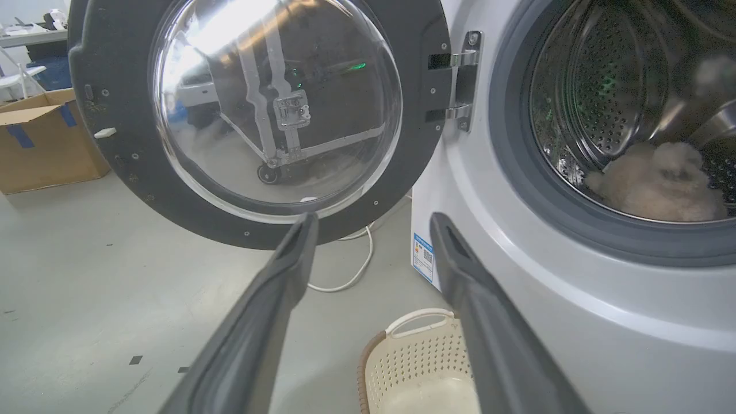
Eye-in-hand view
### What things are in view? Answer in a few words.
Washing machine, fluffy item, basket, cardboard box, cable

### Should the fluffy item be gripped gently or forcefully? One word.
Gently

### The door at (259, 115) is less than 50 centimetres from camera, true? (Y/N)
Y.

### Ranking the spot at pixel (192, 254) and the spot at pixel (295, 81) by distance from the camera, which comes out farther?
The spot at pixel (192, 254).

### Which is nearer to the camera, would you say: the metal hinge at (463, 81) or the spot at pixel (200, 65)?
The spot at pixel (200, 65).

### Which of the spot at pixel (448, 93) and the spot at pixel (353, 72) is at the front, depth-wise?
The spot at pixel (353, 72).

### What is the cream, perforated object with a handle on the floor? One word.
Basket

